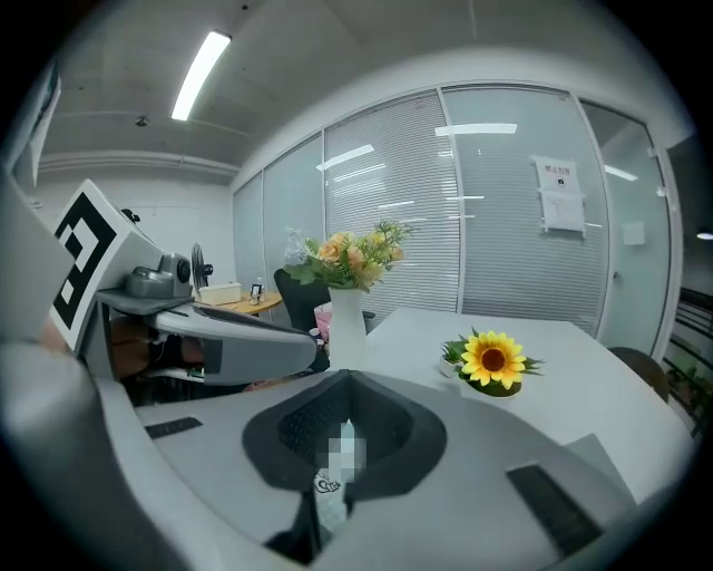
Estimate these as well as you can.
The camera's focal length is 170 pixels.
**Could you work out the distance between the surface at [325, 212] and the surface at [364, 139] (mm)? Return JSON.**
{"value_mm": 724}

**the surface at [495, 214] vs the surface at [364, 139], which is further away
Return JSON.**
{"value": "surface at [364, 139]"}

**what is distance of the surface at [481, 396] to the camera
Give it in mm. Return JSON.**
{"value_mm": 192}

**From where this photo was taken, how far away is the surface at [422, 288] (mm)? Return JSON.**
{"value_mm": 1134}

